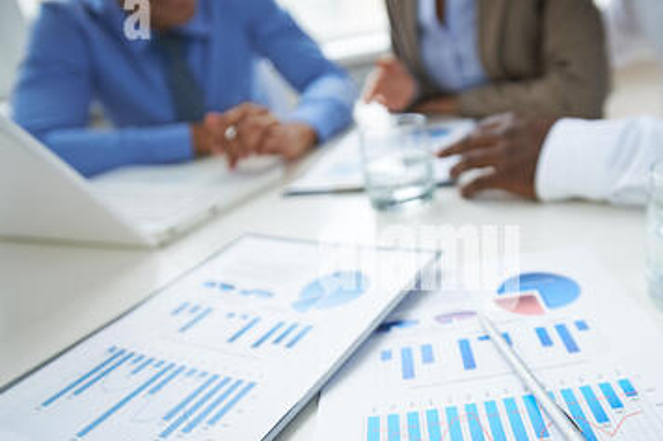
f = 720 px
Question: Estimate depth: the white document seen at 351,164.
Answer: Approximately 32.3 inches.

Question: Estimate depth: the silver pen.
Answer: Approximately 16.4 inches.

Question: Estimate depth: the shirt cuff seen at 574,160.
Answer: Approximately 25.0 inches.

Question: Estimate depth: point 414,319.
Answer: Approximately 19.9 inches.

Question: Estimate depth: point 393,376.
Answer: Approximately 17.8 inches.

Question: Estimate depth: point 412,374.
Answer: Approximately 17.8 inches.

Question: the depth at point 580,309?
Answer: I'd estimate 19.2 inches.

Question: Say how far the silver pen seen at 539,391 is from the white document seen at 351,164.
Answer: Best guess: 18.6 inches.

